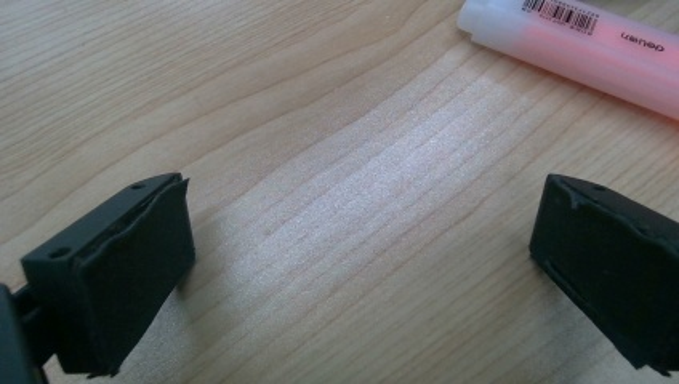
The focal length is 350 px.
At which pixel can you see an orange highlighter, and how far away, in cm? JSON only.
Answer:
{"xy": [585, 42], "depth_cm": 10.7}

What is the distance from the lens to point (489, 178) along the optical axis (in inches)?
4.07

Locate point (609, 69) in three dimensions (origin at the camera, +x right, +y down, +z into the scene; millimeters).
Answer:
(84, -38, 107)

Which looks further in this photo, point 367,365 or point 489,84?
point 489,84

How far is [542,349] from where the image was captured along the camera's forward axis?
0.09 metres

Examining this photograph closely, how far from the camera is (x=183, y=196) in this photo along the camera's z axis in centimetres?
7.9

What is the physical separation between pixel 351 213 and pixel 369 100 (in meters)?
0.04

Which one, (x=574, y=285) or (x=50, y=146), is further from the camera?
(x=50, y=146)

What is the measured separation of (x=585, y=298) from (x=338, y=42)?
0.344 feet

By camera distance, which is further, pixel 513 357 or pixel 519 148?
pixel 519 148

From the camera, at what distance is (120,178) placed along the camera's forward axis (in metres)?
0.10

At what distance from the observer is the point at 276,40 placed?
123 millimetres

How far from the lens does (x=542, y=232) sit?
0.271 ft

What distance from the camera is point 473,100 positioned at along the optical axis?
115 mm

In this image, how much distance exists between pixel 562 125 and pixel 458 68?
3.9cm

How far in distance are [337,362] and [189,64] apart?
0.344ft

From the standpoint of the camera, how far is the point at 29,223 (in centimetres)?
9.6

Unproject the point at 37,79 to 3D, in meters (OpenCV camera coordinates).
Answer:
(-0.100, -0.038, 0.115)
